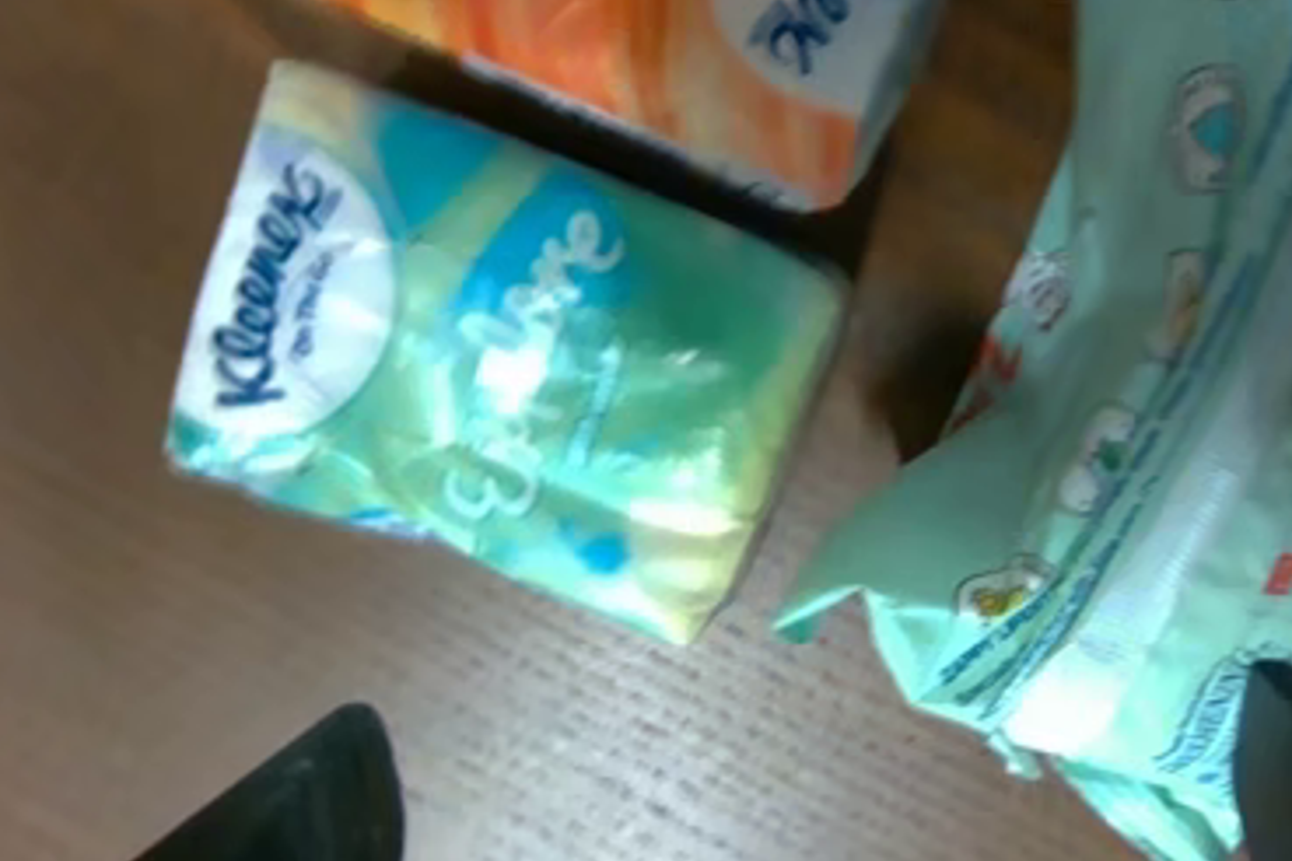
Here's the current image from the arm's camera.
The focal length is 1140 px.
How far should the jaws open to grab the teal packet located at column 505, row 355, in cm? Around 4.8 cm, I'd say.
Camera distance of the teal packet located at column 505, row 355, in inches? Looks like 5.1 in.
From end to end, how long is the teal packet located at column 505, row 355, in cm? It's 7.1 cm long.
